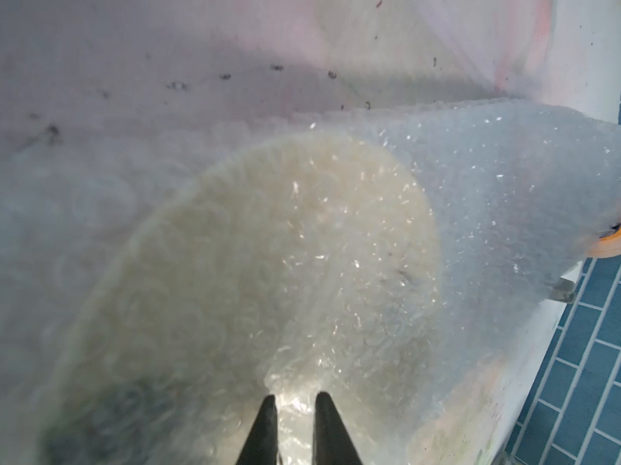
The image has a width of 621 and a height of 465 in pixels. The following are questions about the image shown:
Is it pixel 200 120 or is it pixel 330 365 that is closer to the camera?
pixel 200 120

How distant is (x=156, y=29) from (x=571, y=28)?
0.285 meters

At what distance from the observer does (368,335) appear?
0.127 meters

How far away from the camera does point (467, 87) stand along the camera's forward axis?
137 mm

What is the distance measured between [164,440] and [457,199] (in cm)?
16.1

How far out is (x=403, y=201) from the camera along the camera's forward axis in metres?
0.119

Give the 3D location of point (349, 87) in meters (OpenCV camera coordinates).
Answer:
(0.014, -0.047, 0.094)

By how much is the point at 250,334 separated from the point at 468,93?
15.0 cm

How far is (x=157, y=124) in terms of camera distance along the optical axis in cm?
6.3

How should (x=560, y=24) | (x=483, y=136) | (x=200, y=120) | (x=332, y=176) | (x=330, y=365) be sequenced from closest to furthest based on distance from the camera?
(x=200, y=120) → (x=332, y=176) → (x=330, y=365) → (x=483, y=136) → (x=560, y=24)

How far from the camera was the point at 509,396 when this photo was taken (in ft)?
1.423

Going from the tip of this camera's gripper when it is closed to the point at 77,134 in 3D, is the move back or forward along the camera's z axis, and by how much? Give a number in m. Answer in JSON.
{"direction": "back", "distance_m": 0.038}

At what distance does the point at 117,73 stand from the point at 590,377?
825 millimetres

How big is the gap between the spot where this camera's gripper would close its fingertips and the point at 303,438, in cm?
3.4

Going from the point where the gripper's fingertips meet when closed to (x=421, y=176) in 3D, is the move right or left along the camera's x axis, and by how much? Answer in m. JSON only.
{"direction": "right", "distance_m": 0.055}

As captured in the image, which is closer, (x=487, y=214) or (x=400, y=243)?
(x=400, y=243)

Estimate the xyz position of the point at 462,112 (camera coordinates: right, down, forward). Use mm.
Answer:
(76, -56, 137)

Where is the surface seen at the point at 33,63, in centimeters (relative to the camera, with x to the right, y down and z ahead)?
(-5.3, -3.1, 4.9)

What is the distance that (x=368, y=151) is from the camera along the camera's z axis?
0.339ft

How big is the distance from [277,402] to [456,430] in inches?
11.20

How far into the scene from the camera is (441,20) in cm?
11.6

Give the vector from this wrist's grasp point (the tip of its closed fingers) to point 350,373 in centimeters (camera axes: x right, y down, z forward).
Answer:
(2.3, 1.1, 3.3)

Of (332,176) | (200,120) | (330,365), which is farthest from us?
(330,365)

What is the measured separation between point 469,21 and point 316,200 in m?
0.114

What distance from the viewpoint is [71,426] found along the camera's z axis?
0.061 meters

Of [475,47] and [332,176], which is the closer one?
[332,176]

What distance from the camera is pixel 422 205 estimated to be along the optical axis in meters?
0.128
